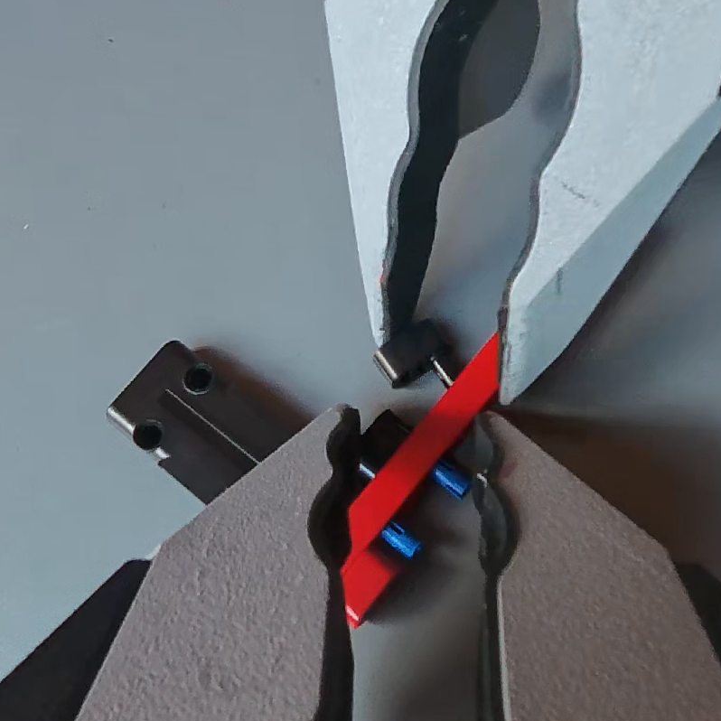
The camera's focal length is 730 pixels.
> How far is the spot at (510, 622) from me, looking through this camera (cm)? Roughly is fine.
8cm
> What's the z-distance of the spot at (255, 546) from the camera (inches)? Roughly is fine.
4in
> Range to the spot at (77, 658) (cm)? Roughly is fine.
8cm
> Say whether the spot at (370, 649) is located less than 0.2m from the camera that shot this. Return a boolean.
True
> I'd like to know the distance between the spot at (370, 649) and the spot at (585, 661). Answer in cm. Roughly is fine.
7cm
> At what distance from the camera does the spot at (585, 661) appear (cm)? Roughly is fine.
7cm
